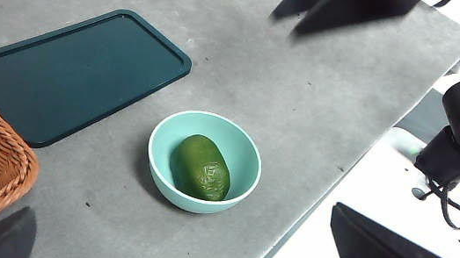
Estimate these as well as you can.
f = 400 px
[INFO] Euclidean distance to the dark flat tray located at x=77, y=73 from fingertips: 17.2 inches
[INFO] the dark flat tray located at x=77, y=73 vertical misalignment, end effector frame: 2.2 inches down
